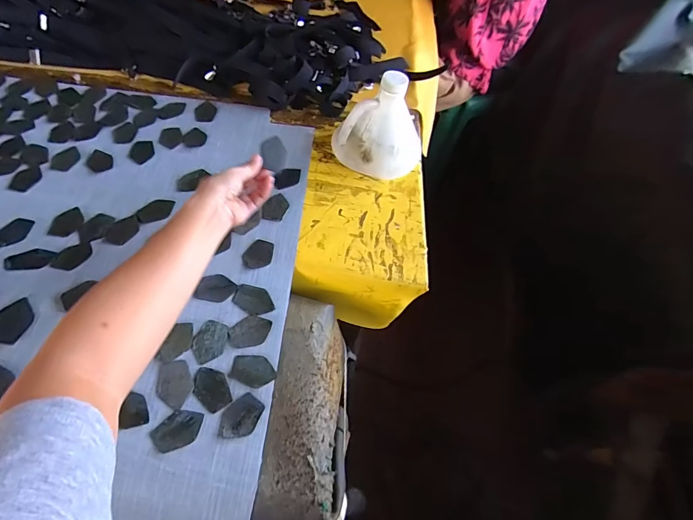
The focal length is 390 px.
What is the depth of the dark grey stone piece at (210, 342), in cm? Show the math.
Edges: (210, 319), (210, 361)
Real span ≈ 5.1 cm
Span in the image = 361 − 319 = 42 px
Distance = focal length × real span / span in the image = 390 × 5.1 / 42 = 47.4 cm
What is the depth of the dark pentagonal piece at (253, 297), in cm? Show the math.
Edges: (233, 297), (275, 307)
Real span ≈ 5.7 cm
Span in the image = √((275 − 233)² + (307 − 297)²) = 43 px
Distance = focal length × real span / span in the image = 390 × 5.7 / 43 = 51.7 cm
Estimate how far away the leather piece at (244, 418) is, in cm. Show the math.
Edges: (251, 393), (227, 438)
Real span ≈ 5.8 cm
Span in the image = √((251 − 227)² + (438 − 393)²) = 51 px
Distance = focal length × real span / span in the image = 390 × 5.8 / 51 = 44.4 cm
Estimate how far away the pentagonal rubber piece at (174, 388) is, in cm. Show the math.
Edges: (174, 360), (174, 410)
Real span ≈ 5.8 cm
Span in the image = 410 − 360 = 50 px
Distance = focal length × real span / span in the image = 390 × 5.8 / 50 = 45.2 cm
